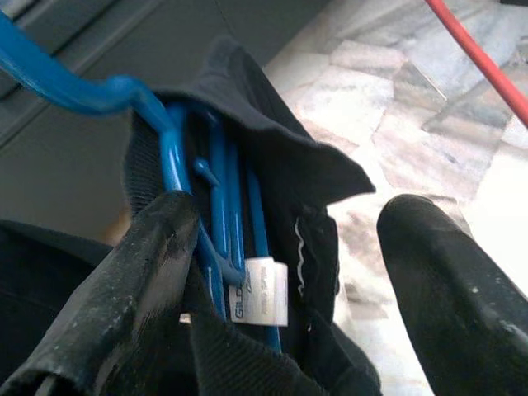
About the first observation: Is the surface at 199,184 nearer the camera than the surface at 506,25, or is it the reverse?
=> The surface at 199,184.
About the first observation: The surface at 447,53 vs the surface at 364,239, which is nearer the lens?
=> The surface at 364,239.
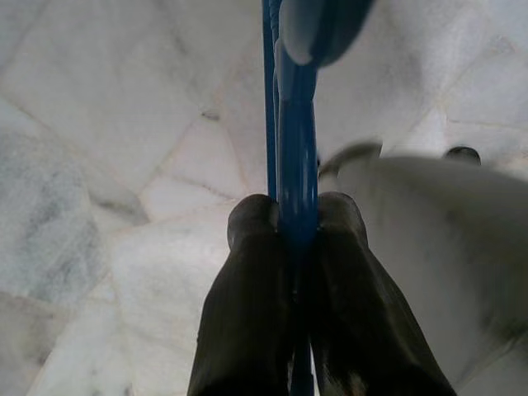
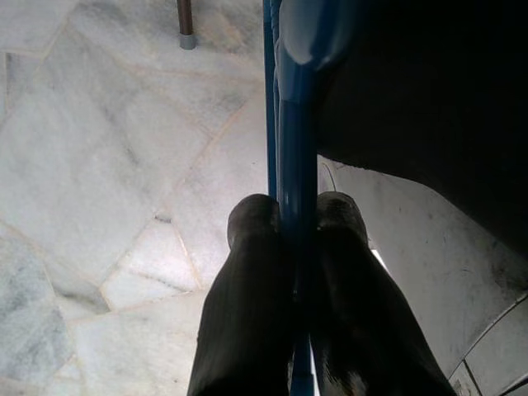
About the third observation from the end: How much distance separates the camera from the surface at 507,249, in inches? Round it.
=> 27 inches.
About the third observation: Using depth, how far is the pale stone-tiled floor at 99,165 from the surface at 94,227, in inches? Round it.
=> 5 inches.
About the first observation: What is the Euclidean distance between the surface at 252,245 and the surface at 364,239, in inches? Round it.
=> 28 inches.
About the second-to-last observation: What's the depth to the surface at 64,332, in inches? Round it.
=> 27 inches.
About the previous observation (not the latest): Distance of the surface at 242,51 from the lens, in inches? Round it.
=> 22 inches.
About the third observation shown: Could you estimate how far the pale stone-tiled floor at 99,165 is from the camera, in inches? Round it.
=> 23 inches.
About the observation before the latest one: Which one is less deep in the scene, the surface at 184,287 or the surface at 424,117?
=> The surface at 424,117.
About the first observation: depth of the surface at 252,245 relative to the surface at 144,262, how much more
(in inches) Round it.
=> 4 inches.
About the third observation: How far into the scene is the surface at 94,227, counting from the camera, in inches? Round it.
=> 24 inches.
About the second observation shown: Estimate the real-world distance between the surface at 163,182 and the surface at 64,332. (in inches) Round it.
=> 16 inches.
